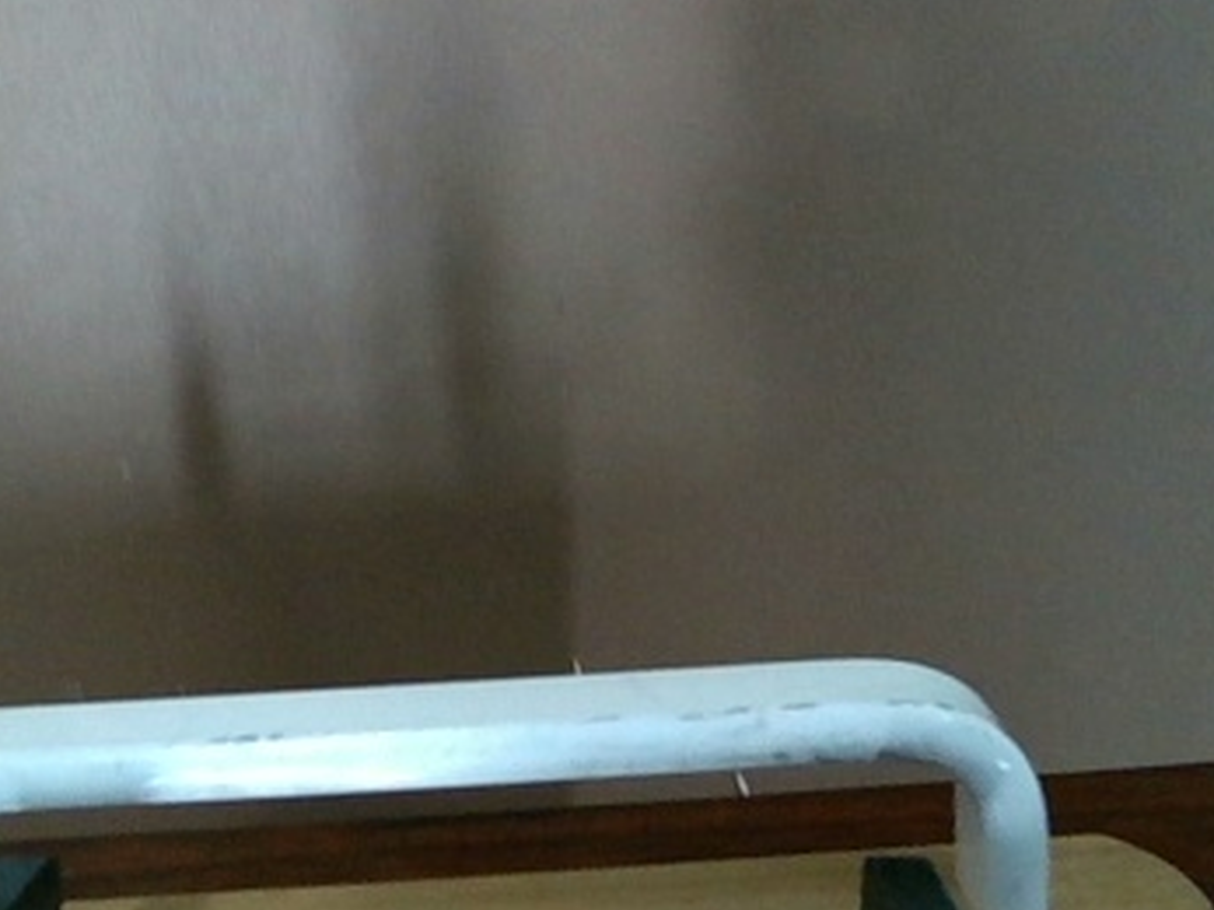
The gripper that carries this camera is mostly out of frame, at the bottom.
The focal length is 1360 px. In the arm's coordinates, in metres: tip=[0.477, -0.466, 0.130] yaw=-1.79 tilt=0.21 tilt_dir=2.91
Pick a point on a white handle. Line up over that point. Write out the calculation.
White handle: pixel (502, 733)
Spot straight below the gripper: (498, 483)
Gap right in the picture ~ 0.006 m
Gap up in the picture ~ 0.026 m (measured parallel to the ground, though from here the point appears below the landing spot)
Picture right, in the arm's axes = (cos(yaw), sin(yaw)) = (cos(-1.79), sin(-1.79)) = (-0.217, -0.976)
Picture up, in the arm's axes = (-sin(yaw), cos(yaw)) = (0.976, -0.217)
Move = gap right * picture right + gap up * picture up = 0.006 * (-0.217, -0.976) + 0.026 * (0.976, -0.217) = (0.024, -0.011) m
Goal = tip + move = (0.477, -0.466) + (0.024, -0.011) = (0.501, -0.477) m
Length of the move = sqrt(0.024**2 + (-0.011)**2) = 0.026 m
Already lined up (within 0.02 m)? 0.026 >= 0.02, so no
